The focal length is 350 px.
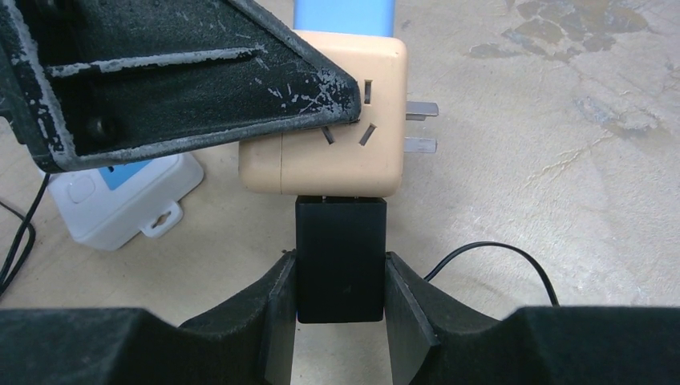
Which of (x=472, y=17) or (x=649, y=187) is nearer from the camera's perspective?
(x=649, y=187)

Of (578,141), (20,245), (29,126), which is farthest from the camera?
(20,245)

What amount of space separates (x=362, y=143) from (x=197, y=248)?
14.6 cm

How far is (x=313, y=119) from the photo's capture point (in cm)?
10.6

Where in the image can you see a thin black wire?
[487, 244]

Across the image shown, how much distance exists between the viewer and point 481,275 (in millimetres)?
185

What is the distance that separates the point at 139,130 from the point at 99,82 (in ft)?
0.048

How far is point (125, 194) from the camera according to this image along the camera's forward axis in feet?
0.663

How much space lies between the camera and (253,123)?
10.3 cm

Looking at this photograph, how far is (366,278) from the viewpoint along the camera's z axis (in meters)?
0.130

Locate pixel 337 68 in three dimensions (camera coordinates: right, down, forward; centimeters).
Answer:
(-0.3, -3.9, 10.5)

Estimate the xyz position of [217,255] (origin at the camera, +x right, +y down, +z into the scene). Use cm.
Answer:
(-7.8, 3.5, 21.1)

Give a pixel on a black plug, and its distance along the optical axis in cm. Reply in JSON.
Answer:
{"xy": [338, 257], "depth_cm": 12.8}

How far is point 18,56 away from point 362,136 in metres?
0.089

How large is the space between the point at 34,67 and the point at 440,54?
0.741ft

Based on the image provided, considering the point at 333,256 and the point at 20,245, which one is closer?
the point at 333,256

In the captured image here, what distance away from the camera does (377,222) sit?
128mm

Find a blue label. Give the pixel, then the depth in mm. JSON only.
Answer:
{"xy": [125, 172], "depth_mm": 206}

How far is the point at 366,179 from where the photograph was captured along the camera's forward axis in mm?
120

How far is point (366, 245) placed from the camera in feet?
0.422
